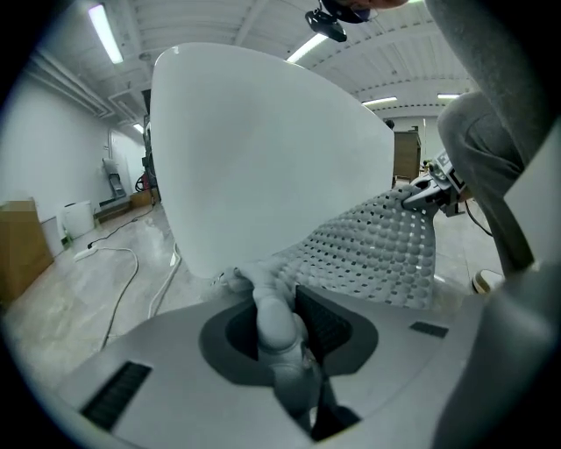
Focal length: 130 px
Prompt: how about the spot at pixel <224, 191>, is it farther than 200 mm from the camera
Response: Yes

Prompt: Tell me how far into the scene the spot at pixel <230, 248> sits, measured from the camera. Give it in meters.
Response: Its depth is about 0.289 m.

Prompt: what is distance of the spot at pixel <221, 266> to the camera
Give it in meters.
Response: That's 0.288 m.

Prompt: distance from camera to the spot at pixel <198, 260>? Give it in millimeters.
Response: Its depth is about 274 mm.

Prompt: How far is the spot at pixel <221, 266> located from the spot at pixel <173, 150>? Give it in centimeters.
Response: roughly 26.4 cm

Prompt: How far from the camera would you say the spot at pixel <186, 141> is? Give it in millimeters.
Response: 190 mm, roughly.

